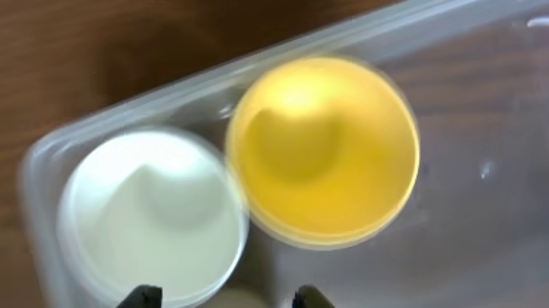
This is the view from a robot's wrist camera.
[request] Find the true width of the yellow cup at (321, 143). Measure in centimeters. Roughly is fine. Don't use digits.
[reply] seven centimetres
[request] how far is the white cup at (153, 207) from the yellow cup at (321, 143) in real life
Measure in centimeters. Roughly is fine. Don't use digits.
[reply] eight centimetres
